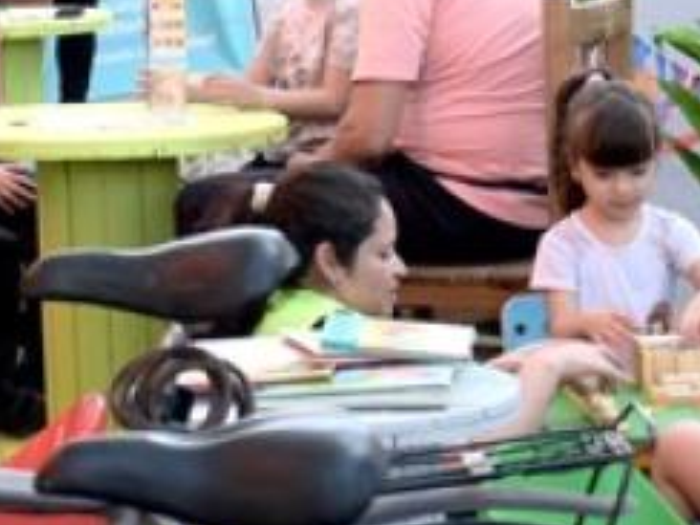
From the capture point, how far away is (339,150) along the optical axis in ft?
24.9

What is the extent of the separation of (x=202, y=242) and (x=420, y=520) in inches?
20.3

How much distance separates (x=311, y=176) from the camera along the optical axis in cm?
659

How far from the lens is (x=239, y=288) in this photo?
434 cm

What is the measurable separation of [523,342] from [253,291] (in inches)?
89.5

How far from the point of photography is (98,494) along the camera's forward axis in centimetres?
311

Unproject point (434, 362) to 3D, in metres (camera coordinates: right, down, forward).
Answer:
(0.13, 0.16, 5.31)

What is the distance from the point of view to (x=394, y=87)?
7494mm

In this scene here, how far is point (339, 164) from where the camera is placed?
6969 mm

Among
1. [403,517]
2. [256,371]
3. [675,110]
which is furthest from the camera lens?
[675,110]

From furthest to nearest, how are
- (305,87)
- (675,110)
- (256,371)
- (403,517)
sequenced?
(305,87), (675,110), (256,371), (403,517)

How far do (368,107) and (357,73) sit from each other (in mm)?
104

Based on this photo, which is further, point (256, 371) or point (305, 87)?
point (305, 87)

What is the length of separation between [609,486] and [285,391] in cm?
68

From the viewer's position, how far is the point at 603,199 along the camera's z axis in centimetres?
667

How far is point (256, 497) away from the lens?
120 inches

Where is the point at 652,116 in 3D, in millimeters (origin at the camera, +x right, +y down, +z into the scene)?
(594, -289, 6708)

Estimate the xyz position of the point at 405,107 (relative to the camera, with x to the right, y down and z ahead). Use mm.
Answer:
(125, -347, 7592)

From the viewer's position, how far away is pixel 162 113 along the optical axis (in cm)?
795

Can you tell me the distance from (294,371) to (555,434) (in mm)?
1085

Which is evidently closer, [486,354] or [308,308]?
[308,308]

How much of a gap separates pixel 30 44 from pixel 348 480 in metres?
8.54

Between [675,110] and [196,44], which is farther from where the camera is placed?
[196,44]
